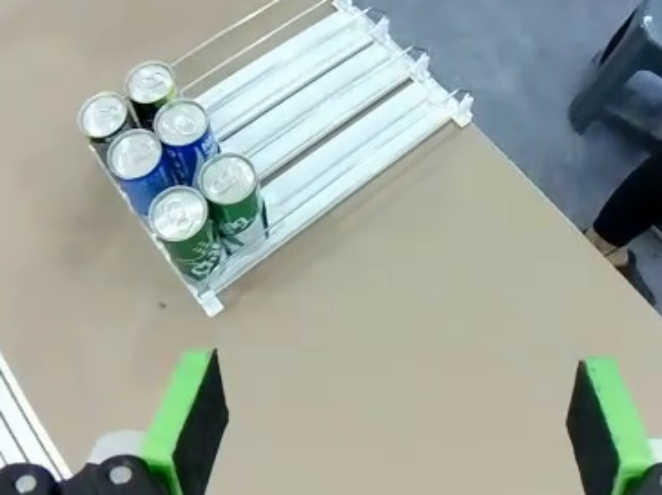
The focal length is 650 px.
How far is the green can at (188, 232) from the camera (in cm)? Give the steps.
True size ≈ 4.7 cm
Endpoints: (165, 247), (210, 218)
Size in the image = √((210 − 165)² + (247 − 218)²) = 54 px
Distance from the camera = focal length × true size / size in the image = 650 × 4.7 / 54 = 56.6 cm
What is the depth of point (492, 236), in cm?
71.2
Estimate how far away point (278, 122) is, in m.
0.750
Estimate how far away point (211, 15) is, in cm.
82.0
